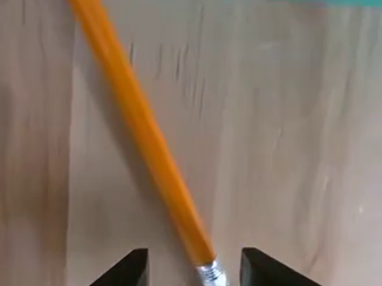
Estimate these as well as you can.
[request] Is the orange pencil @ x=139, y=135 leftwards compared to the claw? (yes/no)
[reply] yes
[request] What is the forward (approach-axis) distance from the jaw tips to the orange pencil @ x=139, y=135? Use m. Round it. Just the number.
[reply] 0.01
